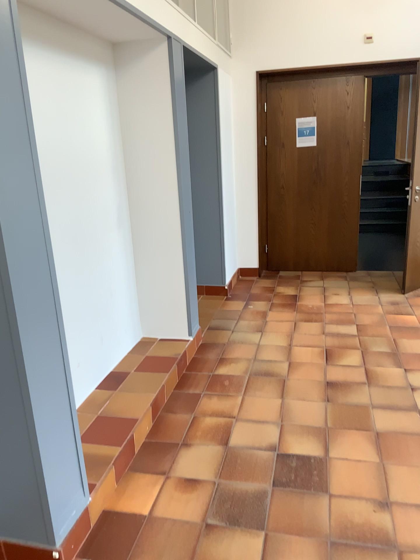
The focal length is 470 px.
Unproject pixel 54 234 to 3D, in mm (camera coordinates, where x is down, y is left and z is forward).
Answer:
(-202, 783, 2361)

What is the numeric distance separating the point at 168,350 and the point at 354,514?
5.83ft

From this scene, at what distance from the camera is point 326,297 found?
4.60 meters

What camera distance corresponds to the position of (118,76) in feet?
10.0

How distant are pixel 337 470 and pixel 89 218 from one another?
1889 mm

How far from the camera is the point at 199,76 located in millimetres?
4375

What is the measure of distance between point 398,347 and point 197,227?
218 centimetres

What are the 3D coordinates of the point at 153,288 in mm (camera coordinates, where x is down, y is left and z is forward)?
(110, 413, 3438)

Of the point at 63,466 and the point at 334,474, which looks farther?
the point at 334,474

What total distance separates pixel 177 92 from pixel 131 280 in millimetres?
1328

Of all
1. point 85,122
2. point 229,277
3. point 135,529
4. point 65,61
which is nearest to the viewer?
point 135,529

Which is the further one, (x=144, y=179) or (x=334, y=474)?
(x=144, y=179)

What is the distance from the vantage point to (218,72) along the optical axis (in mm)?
4332

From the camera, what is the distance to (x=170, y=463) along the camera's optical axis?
89.6 inches

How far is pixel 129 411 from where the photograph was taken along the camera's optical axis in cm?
254

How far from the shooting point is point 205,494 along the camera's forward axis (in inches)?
81.2

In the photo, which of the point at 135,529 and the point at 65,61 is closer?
the point at 135,529

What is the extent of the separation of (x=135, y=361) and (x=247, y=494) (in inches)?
54.1

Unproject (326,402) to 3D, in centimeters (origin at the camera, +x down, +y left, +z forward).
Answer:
(76, -69, 274)

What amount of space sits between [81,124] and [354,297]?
3079mm

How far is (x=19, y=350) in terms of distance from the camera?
1.52m

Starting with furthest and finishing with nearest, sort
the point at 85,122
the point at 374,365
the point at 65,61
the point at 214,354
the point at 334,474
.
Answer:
the point at 214,354, the point at 374,365, the point at 85,122, the point at 65,61, the point at 334,474

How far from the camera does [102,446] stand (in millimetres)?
2252
